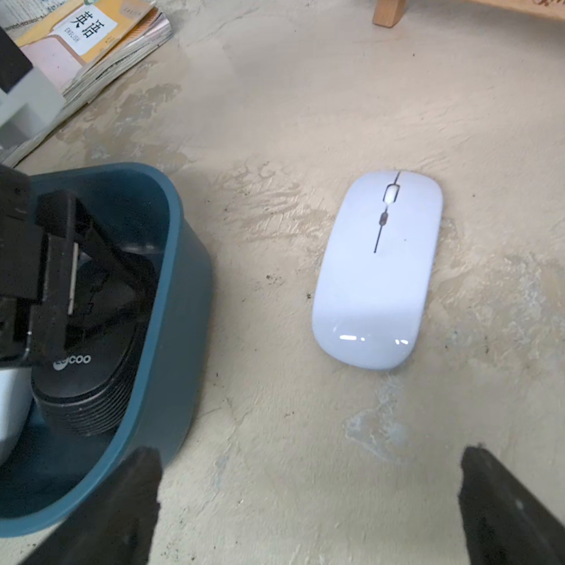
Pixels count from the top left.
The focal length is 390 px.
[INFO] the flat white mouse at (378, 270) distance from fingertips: 4.6 in
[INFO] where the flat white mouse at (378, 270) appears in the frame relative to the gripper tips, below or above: above
